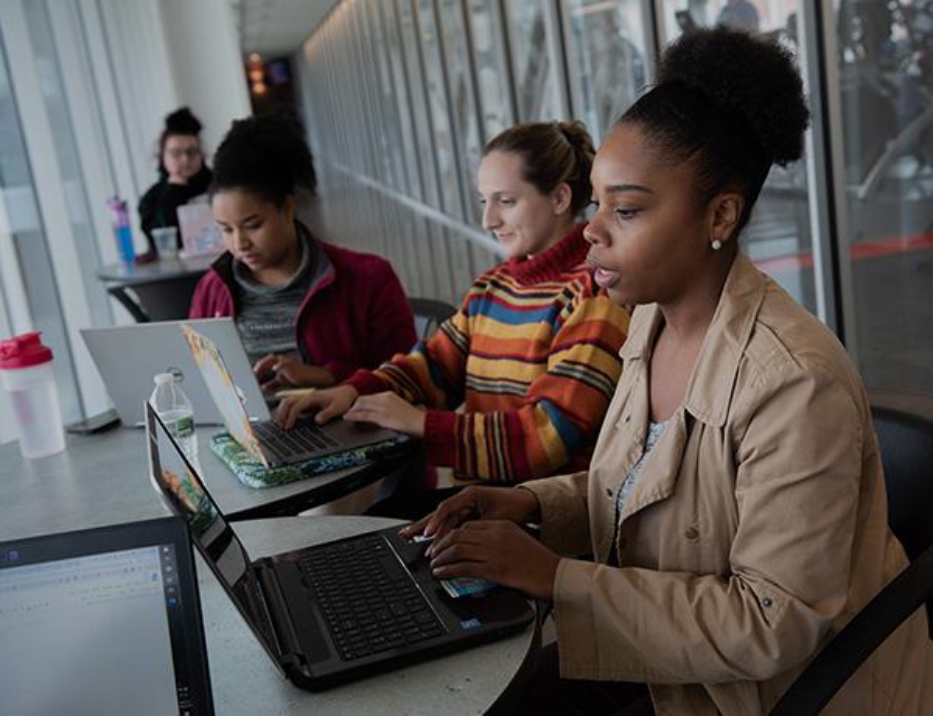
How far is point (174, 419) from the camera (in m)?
1.86
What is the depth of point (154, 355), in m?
1.95
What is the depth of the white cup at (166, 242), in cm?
476.2
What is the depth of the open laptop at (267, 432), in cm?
176.6
